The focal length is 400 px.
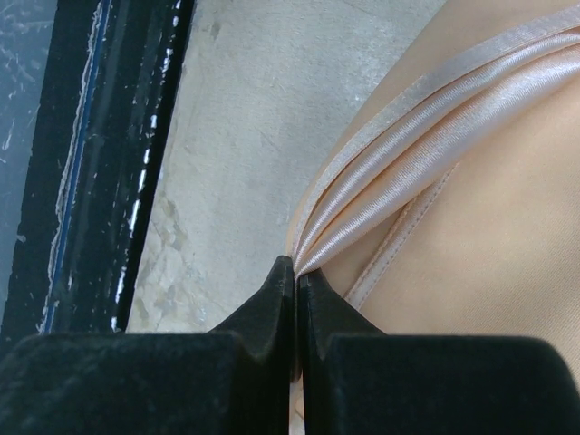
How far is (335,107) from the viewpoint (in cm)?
17.9

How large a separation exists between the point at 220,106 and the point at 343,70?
0.070 meters

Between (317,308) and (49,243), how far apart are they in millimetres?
247

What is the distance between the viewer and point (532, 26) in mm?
113

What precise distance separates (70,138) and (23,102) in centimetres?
6.3

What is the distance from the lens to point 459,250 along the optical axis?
5.52 inches

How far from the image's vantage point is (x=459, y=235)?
0.140 m

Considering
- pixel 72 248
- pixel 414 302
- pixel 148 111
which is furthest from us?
pixel 72 248

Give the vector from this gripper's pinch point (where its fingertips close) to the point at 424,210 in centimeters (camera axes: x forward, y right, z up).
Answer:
(-0.6, 4.7, 2.0)

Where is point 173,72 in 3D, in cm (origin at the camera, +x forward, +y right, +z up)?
(22.7, -6.6, 8.3)

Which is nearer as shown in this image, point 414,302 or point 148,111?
point 414,302

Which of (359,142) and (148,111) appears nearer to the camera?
(359,142)

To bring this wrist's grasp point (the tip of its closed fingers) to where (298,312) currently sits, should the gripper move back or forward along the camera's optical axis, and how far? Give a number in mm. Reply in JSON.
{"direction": "back", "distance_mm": 53}

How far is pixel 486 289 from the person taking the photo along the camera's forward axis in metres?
0.137

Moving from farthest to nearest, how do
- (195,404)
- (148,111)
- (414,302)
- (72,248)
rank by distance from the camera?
(72,248)
(148,111)
(414,302)
(195,404)

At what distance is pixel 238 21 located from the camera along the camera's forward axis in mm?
206

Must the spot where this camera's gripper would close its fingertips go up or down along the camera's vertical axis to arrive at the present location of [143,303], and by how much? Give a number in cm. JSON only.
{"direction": "down", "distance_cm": 3.4}

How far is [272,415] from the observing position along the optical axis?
6.1cm

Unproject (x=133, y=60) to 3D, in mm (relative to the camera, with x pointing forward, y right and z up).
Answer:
(239, -94, 94)

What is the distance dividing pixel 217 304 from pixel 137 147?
4.20 inches

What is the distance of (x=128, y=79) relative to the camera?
0.790 feet

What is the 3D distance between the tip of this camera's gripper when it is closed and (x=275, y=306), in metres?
0.057

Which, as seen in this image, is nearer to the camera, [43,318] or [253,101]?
[253,101]

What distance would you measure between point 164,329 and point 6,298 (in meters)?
0.153

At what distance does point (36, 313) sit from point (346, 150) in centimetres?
26.3

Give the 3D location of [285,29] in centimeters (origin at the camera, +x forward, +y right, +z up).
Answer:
(19.3, -0.2, 9.2)

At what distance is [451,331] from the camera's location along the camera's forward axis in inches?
5.65
